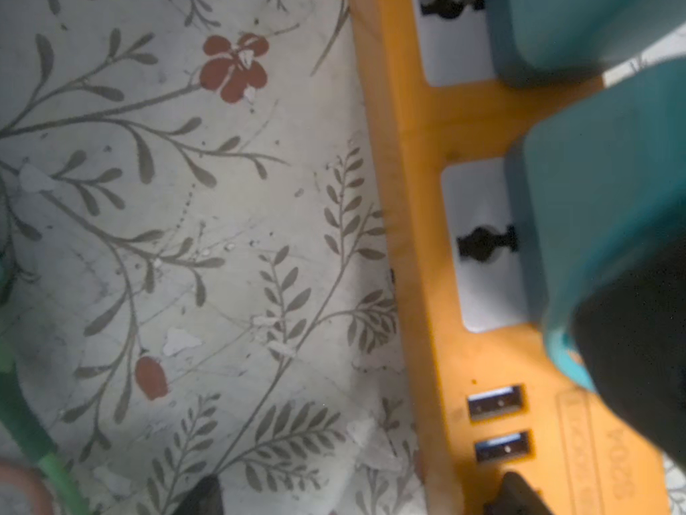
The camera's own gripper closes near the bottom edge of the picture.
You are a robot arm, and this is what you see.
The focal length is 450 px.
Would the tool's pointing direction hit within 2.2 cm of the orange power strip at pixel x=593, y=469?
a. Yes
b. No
b.
